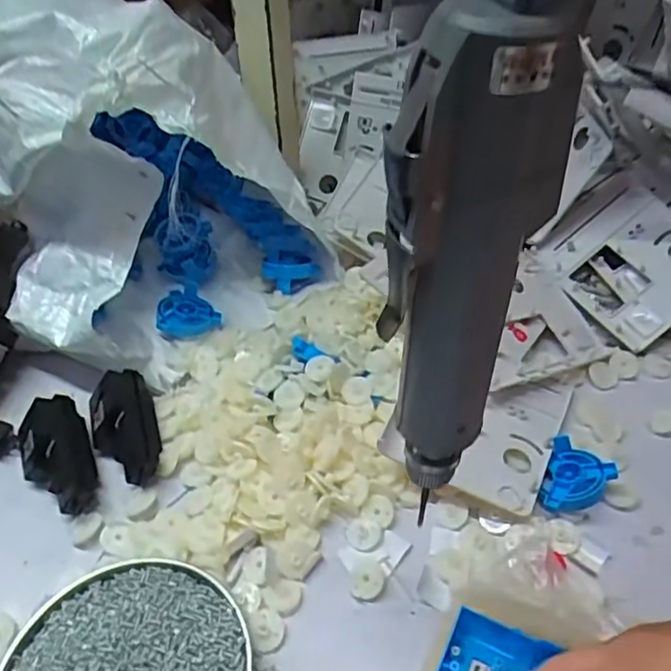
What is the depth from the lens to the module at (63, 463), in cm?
46.2
